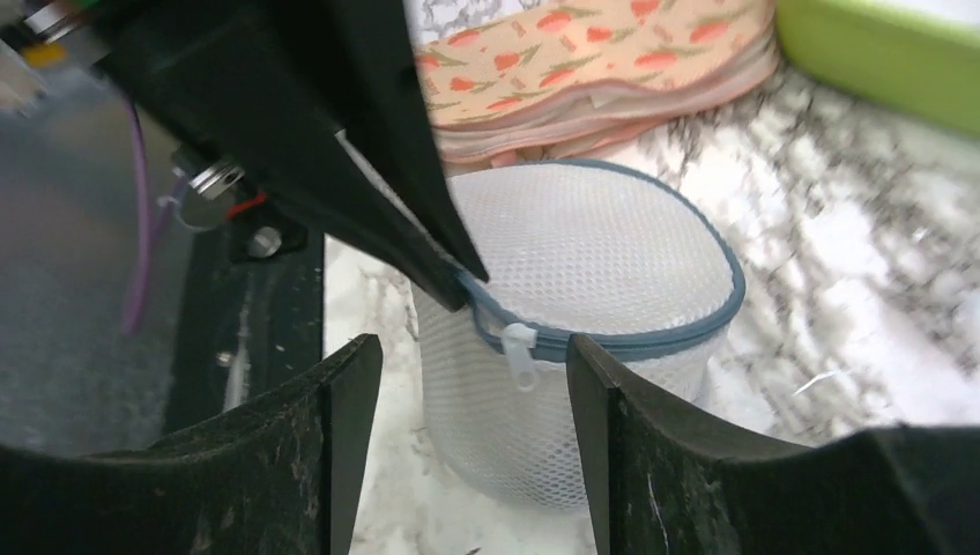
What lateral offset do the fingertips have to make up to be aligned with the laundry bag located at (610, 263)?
Right by 5.6 centimeters.
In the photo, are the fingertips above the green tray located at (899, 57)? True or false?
False.
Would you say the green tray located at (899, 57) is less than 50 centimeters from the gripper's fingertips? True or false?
True.
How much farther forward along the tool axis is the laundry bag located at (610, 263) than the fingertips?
Around 5.7 centimeters.
